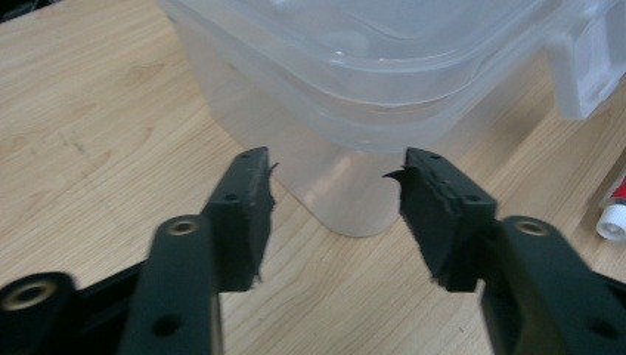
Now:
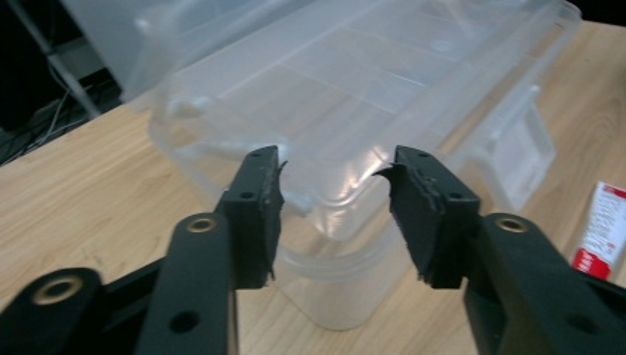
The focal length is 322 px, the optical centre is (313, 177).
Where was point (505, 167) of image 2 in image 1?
[577, 64]
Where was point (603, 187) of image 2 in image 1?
out of view
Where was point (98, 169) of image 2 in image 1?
[77, 51]
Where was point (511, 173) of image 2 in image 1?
[580, 74]
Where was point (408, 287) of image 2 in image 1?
hidden
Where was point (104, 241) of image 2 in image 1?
[86, 128]
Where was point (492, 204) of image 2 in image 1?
[532, 123]
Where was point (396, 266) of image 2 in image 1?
hidden
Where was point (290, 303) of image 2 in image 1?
[302, 206]
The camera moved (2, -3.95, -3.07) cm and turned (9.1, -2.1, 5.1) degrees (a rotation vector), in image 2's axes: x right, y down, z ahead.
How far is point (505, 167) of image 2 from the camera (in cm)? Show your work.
Match in image 1: (577, 64)
Lens distortion: small
Corrected for the turn = (577, 64) rotated by (-9.1, 2.1, -5.1) degrees = (575, 94)
Shift in y = 94 − 167 = -73 px
Pixels from centre = 94 − 177 = -83 px
Depth = (focal length × move down − pixels from centre × move ahead) / shift = (322 × (-3.95) − (-83) × (-3.07)) / (-73) = (-1271.9 − 254.81) / (-73) = -1526.71 / (-73) = 20.9 cm
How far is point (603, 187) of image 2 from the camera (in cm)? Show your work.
Match in image 1: out of view, so can't triangulate
Depth ≈ 25.8 cm
